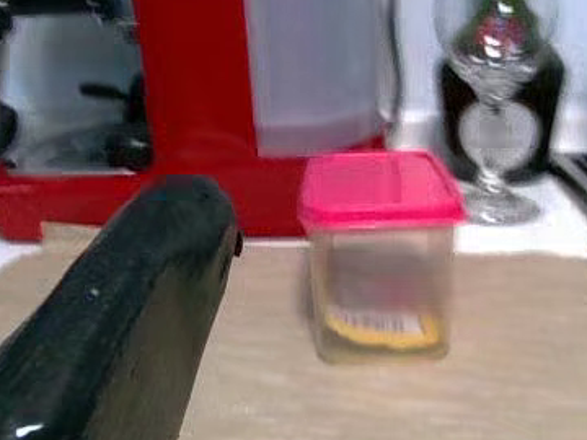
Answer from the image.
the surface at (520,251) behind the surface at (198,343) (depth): 29 centimeters
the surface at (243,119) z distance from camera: 40 centimeters
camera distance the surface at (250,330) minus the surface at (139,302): 23 centimeters
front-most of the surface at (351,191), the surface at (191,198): The surface at (191,198)
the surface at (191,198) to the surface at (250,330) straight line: 22 centimeters
